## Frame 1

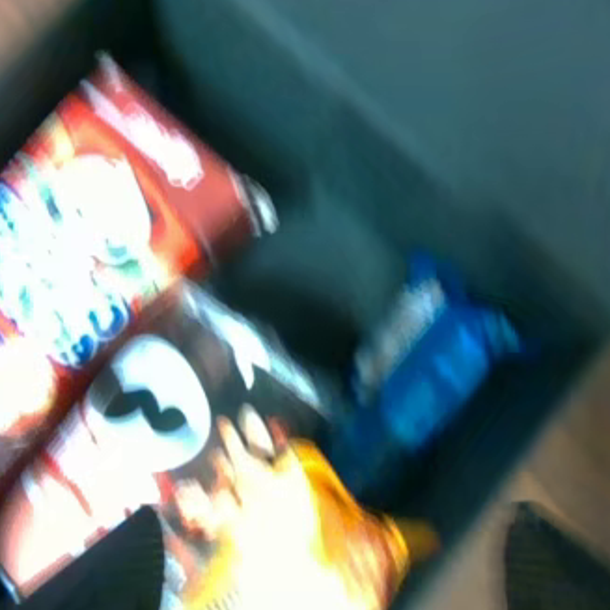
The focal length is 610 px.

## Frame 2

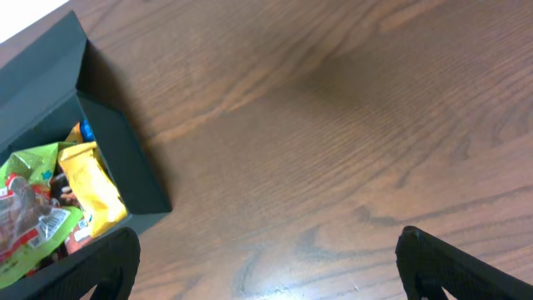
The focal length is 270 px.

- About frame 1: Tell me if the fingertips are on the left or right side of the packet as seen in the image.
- right
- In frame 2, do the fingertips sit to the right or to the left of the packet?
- right
